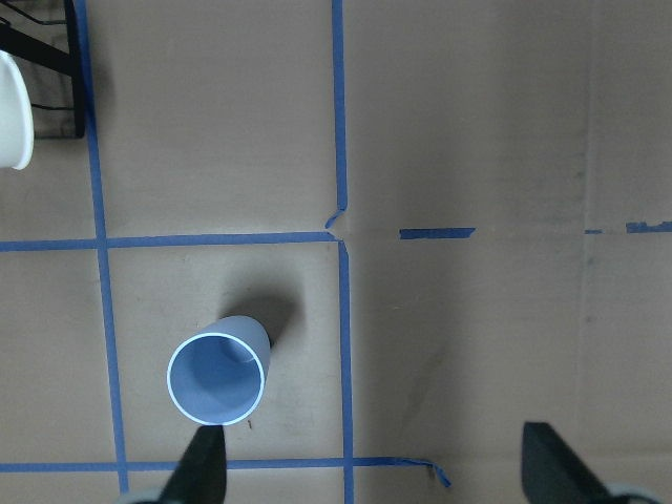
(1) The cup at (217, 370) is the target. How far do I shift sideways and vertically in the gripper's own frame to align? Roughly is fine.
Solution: Go 13cm to the left and 9cm down.
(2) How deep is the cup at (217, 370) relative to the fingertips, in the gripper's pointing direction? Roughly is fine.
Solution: 31cm along the approach axis.
